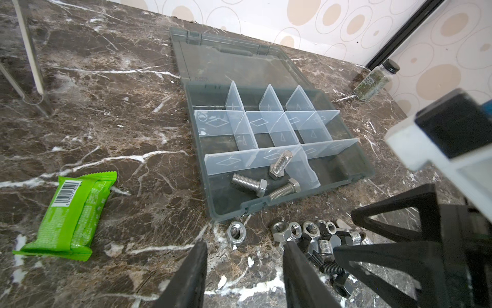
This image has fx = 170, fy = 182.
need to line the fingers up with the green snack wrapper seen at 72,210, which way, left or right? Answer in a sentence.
The green snack wrapper seen at 72,210 lies to the gripper's left.
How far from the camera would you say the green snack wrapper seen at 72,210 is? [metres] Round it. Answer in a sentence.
The green snack wrapper seen at 72,210 sits 0.17m from the camera.
